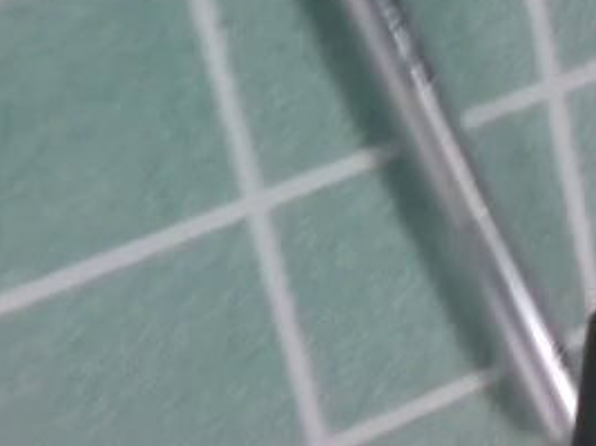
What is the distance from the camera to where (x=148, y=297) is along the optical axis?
0.575 ft

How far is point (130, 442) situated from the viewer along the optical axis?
0.589ft

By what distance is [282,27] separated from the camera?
0.566ft

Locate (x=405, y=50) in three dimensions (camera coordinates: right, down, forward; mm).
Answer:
(14, -22, 176)

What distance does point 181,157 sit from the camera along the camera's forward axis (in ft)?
0.565

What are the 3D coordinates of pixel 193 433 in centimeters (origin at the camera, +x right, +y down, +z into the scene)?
(-1.4, 2.8, 18.3)

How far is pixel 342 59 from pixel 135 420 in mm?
55

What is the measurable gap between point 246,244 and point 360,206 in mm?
17

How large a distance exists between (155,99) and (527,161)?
0.055 m

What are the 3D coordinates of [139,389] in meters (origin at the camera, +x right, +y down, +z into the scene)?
(-0.021, 0.022, 0.178)

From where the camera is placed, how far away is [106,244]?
0.171 metres

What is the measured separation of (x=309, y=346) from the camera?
7.32 inches

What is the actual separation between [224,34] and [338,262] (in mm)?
36

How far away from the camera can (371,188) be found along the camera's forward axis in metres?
0.183

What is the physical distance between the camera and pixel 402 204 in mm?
186

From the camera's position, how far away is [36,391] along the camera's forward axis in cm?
17.3
